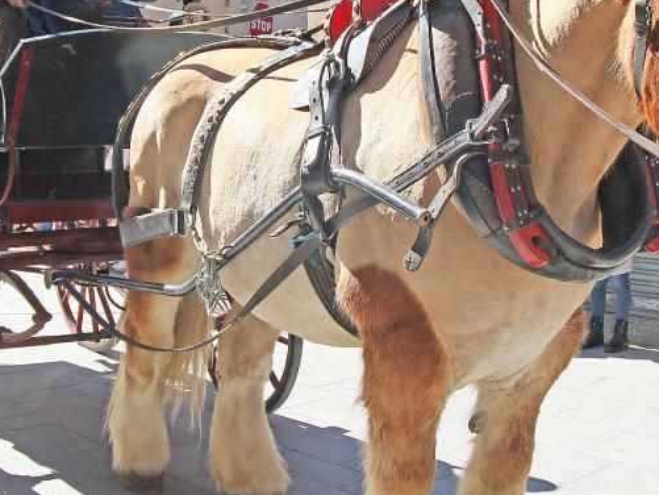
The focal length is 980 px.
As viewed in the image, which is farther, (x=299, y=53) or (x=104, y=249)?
(x=104, y=249)

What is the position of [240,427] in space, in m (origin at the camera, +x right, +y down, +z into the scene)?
(-0.36, 0.73, 4.05)

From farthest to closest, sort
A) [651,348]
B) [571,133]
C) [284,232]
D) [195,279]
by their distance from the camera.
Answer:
[651,348] → [195,279] → [284,232] → [571,133]

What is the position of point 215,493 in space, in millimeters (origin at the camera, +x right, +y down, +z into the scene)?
(-481, 1034, 4199)

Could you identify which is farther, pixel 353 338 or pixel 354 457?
pixel 354 457

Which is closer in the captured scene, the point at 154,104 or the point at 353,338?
the point at 353,338

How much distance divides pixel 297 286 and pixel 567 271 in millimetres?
984

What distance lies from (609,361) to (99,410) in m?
3.51

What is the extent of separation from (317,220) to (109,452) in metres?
2.42

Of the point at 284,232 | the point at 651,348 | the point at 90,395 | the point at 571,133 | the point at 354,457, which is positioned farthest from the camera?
the point at 651,348

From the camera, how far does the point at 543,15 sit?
2.50m

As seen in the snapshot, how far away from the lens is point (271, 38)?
3987mm

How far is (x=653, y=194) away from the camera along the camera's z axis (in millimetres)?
2655

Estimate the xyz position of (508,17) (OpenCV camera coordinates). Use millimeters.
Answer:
(467, -599, 2533)

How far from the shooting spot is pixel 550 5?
2.48m

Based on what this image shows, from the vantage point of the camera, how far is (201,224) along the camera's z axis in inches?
142

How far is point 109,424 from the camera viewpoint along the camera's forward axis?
4.31 m

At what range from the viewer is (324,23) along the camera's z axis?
11.0 ft

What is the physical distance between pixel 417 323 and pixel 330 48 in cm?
97

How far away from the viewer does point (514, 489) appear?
301 centimetres

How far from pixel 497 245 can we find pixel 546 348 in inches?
24.0

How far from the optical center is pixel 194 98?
3868mm

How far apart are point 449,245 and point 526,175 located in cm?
28
